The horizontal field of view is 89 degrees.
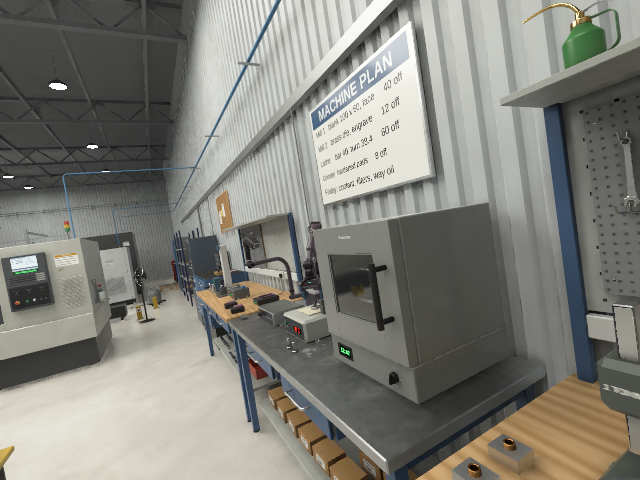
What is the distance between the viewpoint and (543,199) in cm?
104.7

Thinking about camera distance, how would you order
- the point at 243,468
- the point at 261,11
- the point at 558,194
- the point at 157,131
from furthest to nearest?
the point at 157,131
the point at 261,11
the point at 243,468
the point at 558,194

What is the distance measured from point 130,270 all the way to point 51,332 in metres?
5.986

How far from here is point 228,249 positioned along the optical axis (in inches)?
213.16

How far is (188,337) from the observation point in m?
5.280

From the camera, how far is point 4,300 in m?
4.171

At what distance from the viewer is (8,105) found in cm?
796.9

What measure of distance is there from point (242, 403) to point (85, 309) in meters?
3.139

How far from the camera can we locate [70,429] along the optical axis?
291.2 cm

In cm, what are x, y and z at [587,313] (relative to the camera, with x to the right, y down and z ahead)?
(79.1, 21.7, 95.7)

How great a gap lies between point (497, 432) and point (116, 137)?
1342.2 cm

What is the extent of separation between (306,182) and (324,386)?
64.69 inches

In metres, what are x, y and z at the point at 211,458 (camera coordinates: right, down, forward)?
(-0.742, 1.495, 2.213)

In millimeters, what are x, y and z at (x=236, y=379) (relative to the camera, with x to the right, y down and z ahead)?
(-878, 1467, 3402)

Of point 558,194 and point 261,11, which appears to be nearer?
point 558,194

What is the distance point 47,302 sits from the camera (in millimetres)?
4314

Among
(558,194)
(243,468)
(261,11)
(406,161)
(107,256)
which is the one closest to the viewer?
(558,194)

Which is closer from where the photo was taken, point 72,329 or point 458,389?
point 458,389

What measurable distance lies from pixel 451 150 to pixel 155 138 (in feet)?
42.432

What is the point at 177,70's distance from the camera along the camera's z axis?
7.260m

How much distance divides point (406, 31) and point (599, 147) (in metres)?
0.906

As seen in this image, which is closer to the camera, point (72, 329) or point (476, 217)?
point (476, 217)

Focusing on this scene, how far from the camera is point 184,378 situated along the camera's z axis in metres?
3.645
